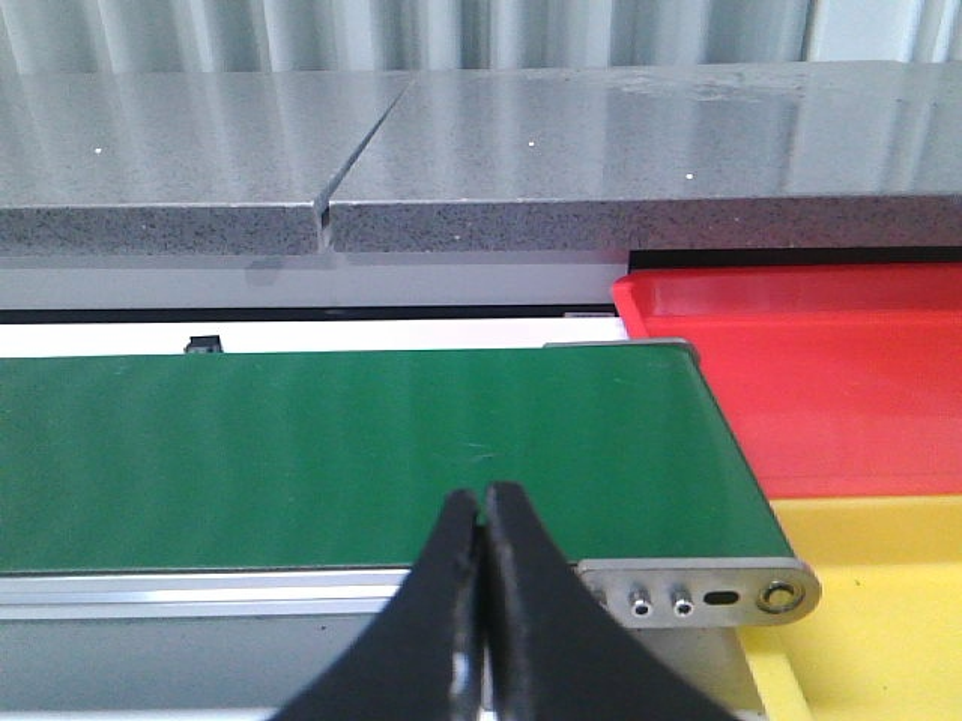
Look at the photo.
### Measuring sideways from the red tray at pixel column 833, row 361, which edge of the frame, right or left, could a ruler reach only in the longest distance? Return JSON.
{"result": "left"}

### If you covered the half of the photo that doesn't show the green conveyor belt at pixel column 272, row 458, which half would stay visible, right or left? Return JSON.
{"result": "left"}

